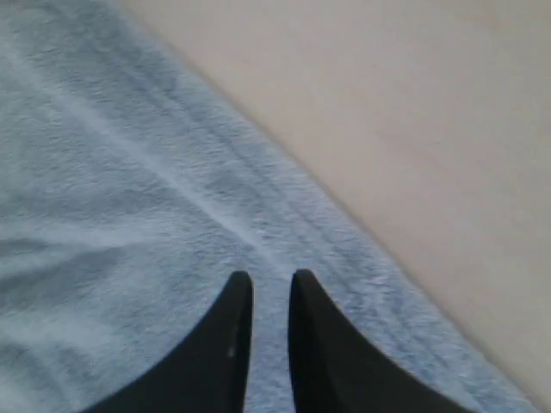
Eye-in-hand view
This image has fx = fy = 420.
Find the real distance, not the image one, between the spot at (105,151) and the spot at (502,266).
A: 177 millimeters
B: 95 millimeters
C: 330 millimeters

A

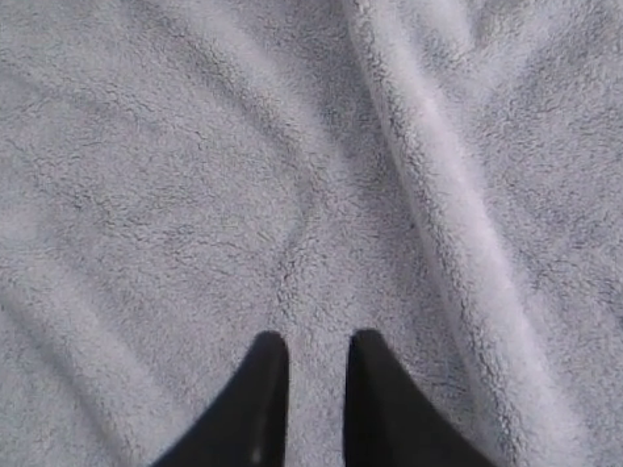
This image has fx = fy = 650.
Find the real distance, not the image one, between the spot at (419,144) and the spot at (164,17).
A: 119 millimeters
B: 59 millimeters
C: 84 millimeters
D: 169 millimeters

A

